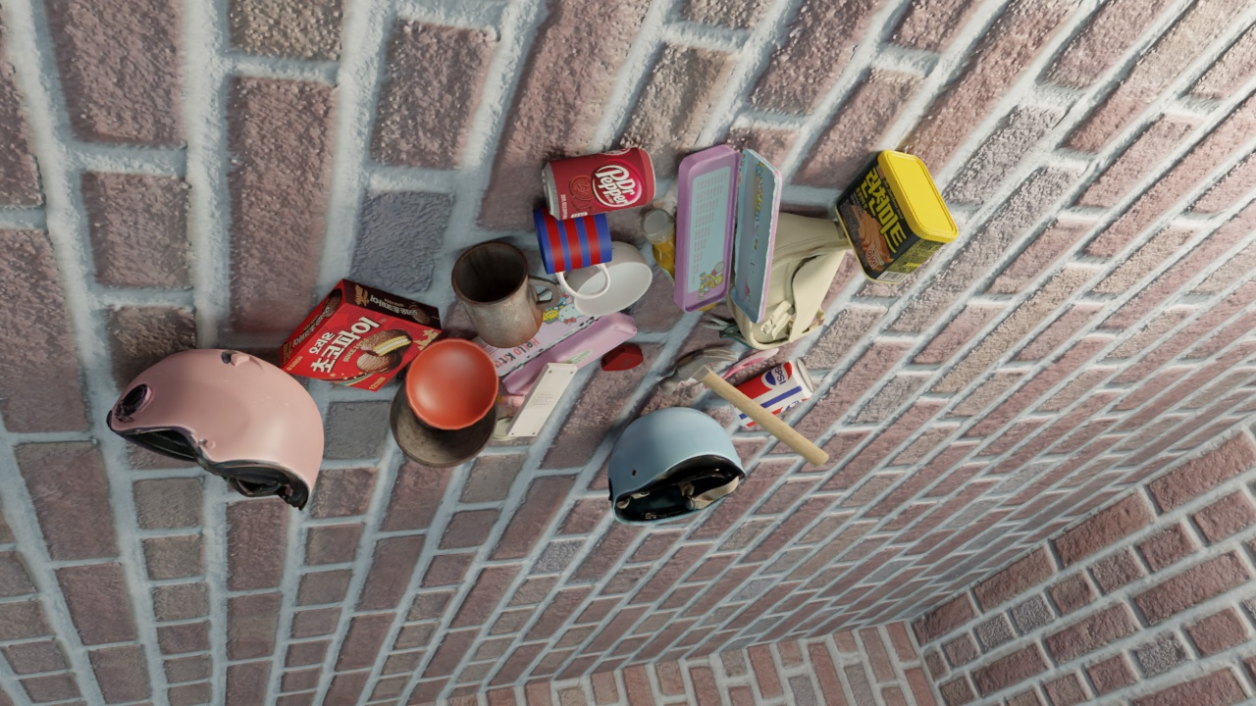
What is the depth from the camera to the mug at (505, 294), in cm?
107.0
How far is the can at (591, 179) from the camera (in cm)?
96.8
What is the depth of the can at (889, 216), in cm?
110.3
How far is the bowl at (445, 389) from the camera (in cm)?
119.1
